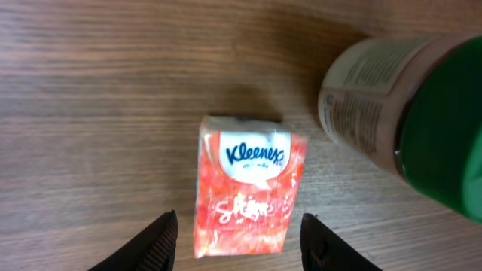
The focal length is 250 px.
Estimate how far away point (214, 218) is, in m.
0.119
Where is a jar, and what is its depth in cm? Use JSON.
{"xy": [401, 100], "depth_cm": 8.7}
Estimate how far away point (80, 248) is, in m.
0.141
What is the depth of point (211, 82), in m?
0.128
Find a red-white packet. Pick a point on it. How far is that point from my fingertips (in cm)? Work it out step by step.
Where the fingertips would meet: at (238, 224), depth: about 9.5 cm
Red-white packet: at (251, 150), depth: about 11.1 cm
Ahead = object depth - fingertip depth = 11.1 - 9.5 = 1.6 cm
Right of the fingertips: about 0.6 cm
Down from the fingertips: about -2.8 cm
Straight-line distance = sqrt(ahead^2 + right^2 + down^2) = sqrt(1.6^2 + 0.6^2 + (-2.8)^2) = 3.3 cm
